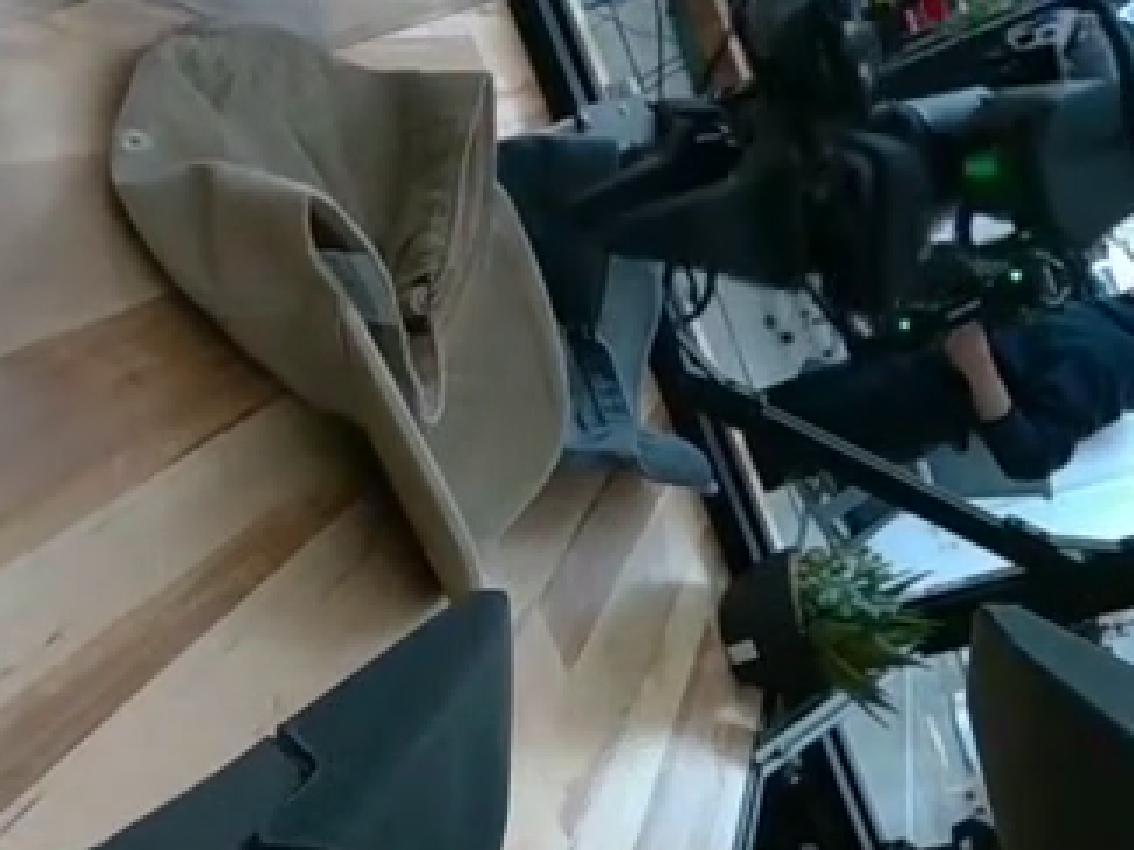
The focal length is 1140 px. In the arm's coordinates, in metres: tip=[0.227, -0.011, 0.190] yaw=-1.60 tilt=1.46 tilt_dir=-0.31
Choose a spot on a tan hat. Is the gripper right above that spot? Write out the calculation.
Tan hat: at (358, 313)
Going straight down, the gripper lands: left of the image
Error right in the image ≈ 0.050 m
Error up in the image ≈ 0.238 m
Image right, in the arm's axes = (cos(yaw), sin(yaw)) = (cos(-1.60), sin(-1.60)) = (-0.029, -1.000)
Image up, in the arm's axes = (-sin(yaw), cos(yaw)) = (1.000, -0.029)
Move = error right × image right + error up × image up = 0.050 × (-0.029, -1.000) + 0.238 × (1.000, -0.029) = (0.237, -0.057) m
Target = tip + move = (0.227, -0.011) + (0.237, -0.057) = (0.464, -0.068) m
Length of the move = √(0.237² + (-0.057)²) = 0.244 m
Lined up (within 0.02 m)? 0.244 ≥ 0.02, so no
